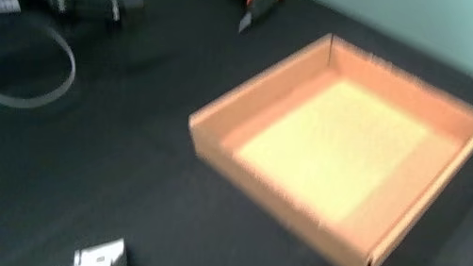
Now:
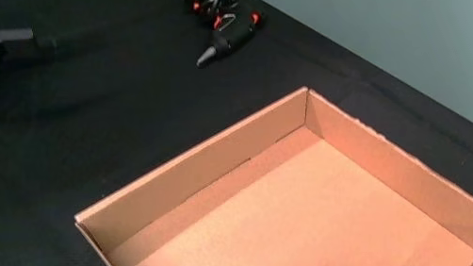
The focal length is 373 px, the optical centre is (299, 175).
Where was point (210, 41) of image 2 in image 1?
[245, 11]
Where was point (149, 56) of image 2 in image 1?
[198, 25]
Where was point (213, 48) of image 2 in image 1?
[250, 16]
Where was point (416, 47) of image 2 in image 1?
[405, 17]
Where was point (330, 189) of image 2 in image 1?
[352, 110]
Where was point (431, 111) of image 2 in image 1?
[421, 57]
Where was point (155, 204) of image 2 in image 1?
[234, 119]
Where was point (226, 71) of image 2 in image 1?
[260, 34]
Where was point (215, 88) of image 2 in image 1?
[254, 47]
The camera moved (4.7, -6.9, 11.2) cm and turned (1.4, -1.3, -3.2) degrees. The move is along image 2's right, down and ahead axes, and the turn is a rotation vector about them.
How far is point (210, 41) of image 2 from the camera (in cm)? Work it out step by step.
Match in image 1: (245, 11)
Lens distortion: small
With the camera's turn undone = (245, 11) rotated by (-1.4, 1.3, 3.2) degrees = (263, 20)
Disparity in x = 263 − 210 = 53 px
Pixels from centre = 263 − 299 = -36 px
Depth = (focal length × move right − pixels from centre × move ahead) / disparity = (373 × 4.7 − (-36) × 11.2) / 53 = (1753.1 − (-403.2)) / 53 = 2156.3 / 53 = 40.7 cm
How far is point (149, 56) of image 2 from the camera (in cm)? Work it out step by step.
Match in image 1: (198, 25)
Lens distortion: small
With the camera's turn undone = (198, 25) rotated by (-1.4, 1.3, 3.2) degrees = (216, 31)
Disparity in x = 216 − 149 = 67 px
Pixels from centre = 216 − 299 = -83 px
Depth = (focal length × move right − pixels from centre × move ahead) / disparity = (373 × 4.7 − (-83) × 11.2) / 67 = (1753.1 − (-929.6)) / 67 = 2682.7 / 67 = 40.0 cm
